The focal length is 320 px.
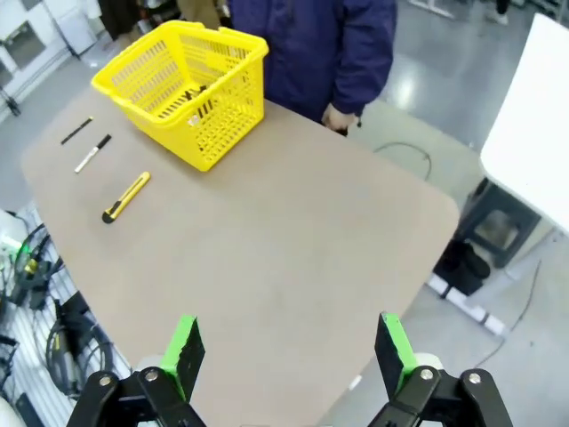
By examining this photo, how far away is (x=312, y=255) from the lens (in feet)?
1.739

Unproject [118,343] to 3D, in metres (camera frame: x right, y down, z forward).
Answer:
(-0.298, 0.217, 0.500)

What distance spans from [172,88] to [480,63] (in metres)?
2.439

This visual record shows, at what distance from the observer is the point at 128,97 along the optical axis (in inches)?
26.79

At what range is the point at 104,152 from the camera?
0.741 metres

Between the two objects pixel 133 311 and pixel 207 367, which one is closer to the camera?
pixel 207 367

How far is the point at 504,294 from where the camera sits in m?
1.259

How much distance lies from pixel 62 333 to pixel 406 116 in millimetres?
2002

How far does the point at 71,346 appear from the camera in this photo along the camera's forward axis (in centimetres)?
63.5

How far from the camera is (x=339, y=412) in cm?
117.2

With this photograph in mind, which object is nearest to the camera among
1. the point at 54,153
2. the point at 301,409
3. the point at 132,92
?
the point at 301,409

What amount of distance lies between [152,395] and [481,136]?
7.052 ft

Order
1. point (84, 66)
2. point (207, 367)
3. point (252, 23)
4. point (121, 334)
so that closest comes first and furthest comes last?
point (207, 367), point (121, 334), point (252, 23), point (84, 66)

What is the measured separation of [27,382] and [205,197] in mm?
757

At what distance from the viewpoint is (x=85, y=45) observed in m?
3.069

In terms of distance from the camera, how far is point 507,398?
3.409 ft

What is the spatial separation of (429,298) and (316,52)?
1.124m

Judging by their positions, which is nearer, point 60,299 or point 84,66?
point 60,299

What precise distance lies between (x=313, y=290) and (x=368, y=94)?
0.543 m

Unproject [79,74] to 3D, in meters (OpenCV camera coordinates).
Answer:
(-2.298, -1.660, 2.834)

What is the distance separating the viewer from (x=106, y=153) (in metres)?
0.740

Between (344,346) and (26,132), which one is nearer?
(344,346)

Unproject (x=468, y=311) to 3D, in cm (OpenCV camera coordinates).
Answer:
(79.7, 38.6, 121.3)
